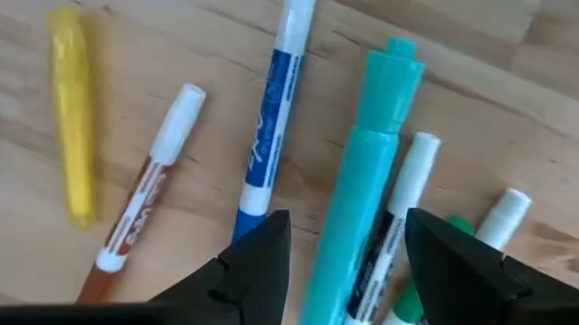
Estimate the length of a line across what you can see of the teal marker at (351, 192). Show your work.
True span ≈ 1.6 cm
Edge pixels: (334, 188), (380, 200)
Apparent span = √((380 - 334)² + (200 - 188)²) = 48 px
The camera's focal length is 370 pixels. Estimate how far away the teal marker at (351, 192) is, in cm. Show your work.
Depth = focal length · true span / apparent span = 370 · 1.6 / 48 = 12.3 cm
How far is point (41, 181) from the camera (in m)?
0.16
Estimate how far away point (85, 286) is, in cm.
16.2
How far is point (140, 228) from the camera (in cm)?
15.2
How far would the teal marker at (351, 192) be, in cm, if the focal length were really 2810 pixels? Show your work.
Depth = focal length · true span / apparent span = 2810 · 1.6 / 48 = 93.7 cm
